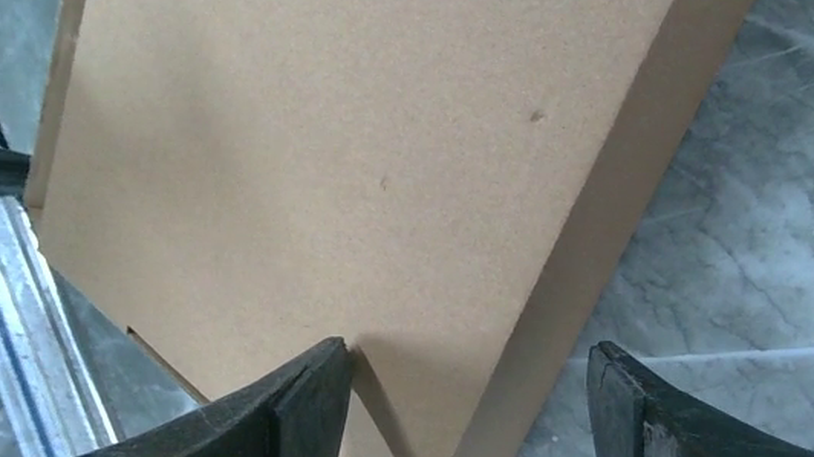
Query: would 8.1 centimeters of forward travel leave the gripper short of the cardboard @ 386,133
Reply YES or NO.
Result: NO
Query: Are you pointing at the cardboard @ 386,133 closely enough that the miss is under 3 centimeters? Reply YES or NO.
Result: NO
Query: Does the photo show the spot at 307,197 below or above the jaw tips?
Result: above
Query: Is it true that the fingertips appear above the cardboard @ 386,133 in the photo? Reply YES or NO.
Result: NO
